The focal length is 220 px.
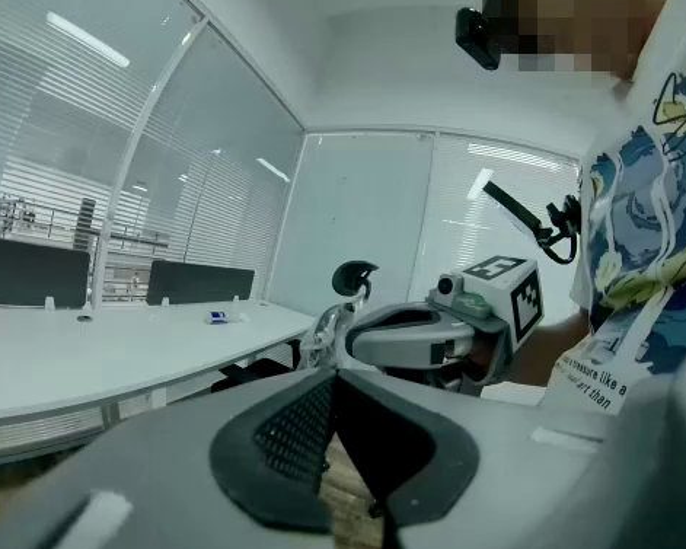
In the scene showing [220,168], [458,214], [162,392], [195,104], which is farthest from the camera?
[458,214]

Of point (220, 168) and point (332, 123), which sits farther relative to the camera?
point (332, 123)

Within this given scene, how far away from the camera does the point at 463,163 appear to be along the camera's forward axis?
1.377 metres

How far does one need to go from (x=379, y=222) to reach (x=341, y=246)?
33.7 centimetres

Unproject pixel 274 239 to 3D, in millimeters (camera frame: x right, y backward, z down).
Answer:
(-579, -1788, -294)

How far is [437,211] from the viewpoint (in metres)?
1.434

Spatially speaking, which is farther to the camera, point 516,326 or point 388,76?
point 388,76

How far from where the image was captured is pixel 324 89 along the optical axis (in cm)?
173.2

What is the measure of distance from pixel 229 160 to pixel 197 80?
0.505 metres

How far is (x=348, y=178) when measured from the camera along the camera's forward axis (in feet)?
5.381

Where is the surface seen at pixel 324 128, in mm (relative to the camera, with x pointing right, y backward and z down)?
(-158, -1689, -1276)

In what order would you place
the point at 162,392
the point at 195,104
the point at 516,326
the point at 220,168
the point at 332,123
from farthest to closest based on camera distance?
the point at 332,123 > the point at 220,168 > the point at 195,104 > the point at 162,392 > the point at 516,326

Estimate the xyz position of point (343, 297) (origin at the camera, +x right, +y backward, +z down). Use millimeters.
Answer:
(0, -1628, 174)

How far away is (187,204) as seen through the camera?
987 mm

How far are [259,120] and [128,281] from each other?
1297 mm

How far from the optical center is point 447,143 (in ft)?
4.627

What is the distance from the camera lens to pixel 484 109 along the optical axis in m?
1.331

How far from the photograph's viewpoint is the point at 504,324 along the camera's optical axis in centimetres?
15.7

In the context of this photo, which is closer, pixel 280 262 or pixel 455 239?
pixel 455 239

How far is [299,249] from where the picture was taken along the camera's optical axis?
175.6 centimetres

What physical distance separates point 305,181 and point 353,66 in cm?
134.2

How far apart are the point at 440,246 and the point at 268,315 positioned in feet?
4.099

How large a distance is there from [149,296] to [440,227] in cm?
177.6
